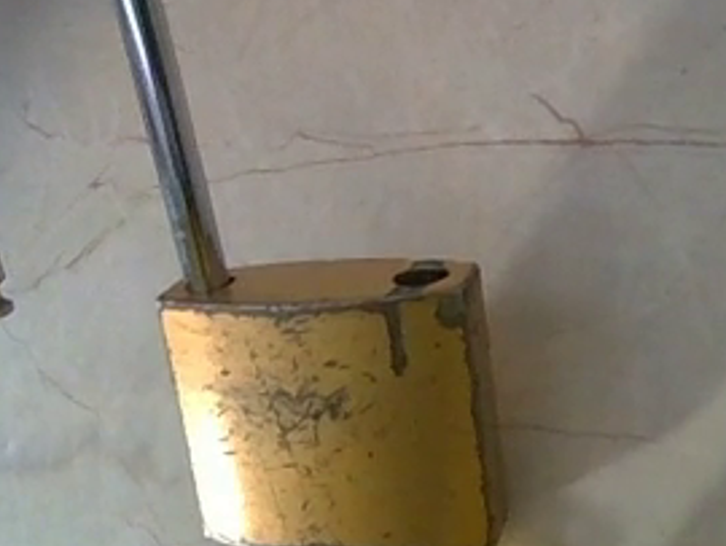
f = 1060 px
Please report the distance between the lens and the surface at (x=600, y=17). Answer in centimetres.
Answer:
10.4 centimetres
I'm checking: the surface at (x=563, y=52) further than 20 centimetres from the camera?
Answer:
No
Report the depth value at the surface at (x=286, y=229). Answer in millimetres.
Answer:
126 millimetres
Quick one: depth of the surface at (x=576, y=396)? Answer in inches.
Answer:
4.0 inches
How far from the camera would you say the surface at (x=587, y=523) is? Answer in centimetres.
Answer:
9.8 centimetres
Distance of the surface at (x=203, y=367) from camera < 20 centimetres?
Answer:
Yes
